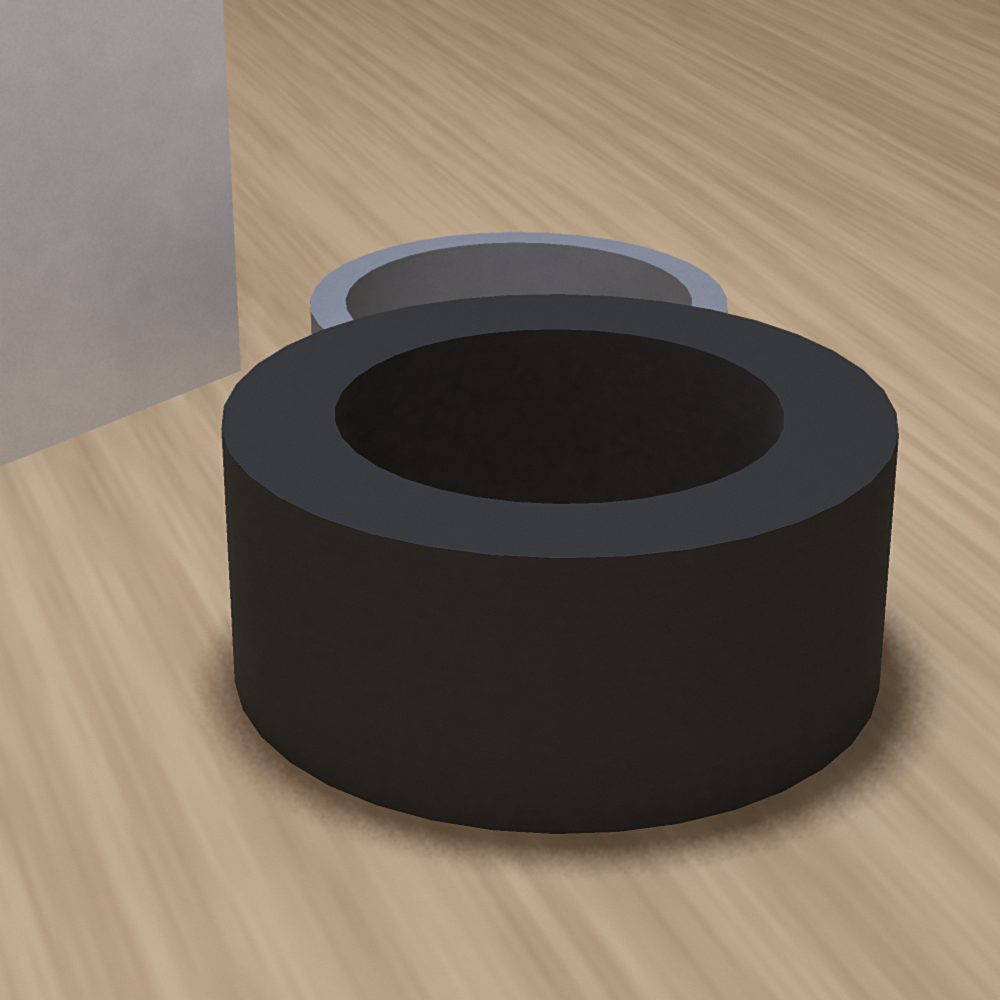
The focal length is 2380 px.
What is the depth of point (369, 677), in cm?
36.9
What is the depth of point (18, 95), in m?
0.47
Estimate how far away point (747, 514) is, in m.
0.36
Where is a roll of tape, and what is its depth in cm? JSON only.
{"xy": [558, 605], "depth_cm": 35.4}
